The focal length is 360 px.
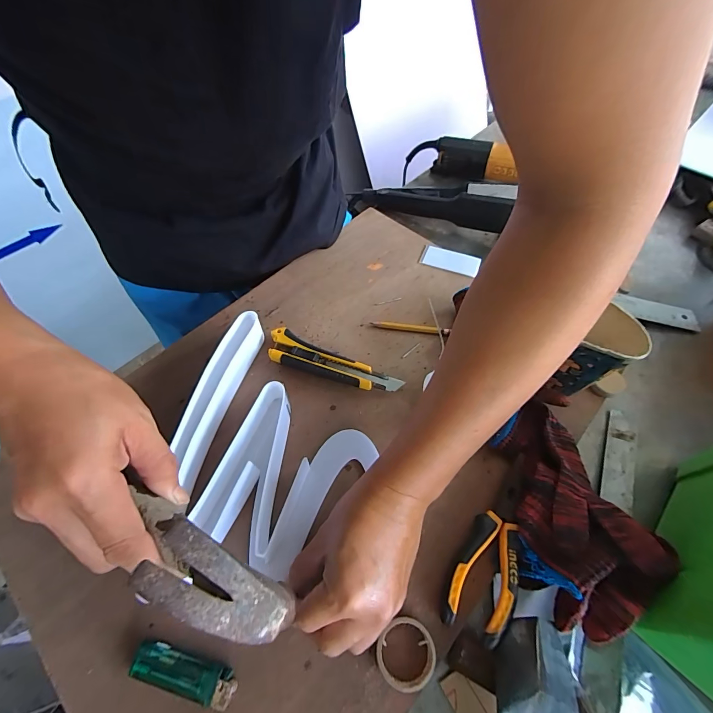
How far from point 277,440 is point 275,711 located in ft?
0.699

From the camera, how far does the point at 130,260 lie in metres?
0.484

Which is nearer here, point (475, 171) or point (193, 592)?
point (193, 592)

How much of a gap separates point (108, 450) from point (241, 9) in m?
0.241

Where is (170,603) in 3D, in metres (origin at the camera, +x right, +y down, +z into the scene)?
(-0.083, 0.111, 0.162)

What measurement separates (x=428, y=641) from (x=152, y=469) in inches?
9.61

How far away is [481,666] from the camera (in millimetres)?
285

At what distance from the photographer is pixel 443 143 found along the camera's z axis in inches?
24.52

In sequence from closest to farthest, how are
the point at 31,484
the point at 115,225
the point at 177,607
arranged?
1. the point at 177,607
2. the point at 31,484
3. the point at 115,225

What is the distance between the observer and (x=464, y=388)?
0.244 meters

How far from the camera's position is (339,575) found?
247 millimetres

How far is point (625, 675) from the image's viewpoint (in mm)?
272

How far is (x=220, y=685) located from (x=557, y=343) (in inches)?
13.36

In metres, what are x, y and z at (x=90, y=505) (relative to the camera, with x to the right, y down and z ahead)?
(-0.143, 0.080, 0.194)

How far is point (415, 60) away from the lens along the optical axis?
1477mm

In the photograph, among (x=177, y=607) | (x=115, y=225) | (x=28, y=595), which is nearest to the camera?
(x=177, y=607)

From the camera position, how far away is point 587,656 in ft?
0.907

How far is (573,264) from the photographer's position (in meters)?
0.198

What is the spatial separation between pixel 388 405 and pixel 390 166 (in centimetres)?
151.6

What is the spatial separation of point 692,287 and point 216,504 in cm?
70.4

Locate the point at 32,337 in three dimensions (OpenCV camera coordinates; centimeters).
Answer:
(-20.1, -1.2, 22.3)

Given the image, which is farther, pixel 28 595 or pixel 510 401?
pixel 28 595

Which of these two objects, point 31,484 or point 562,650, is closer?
point 31,484
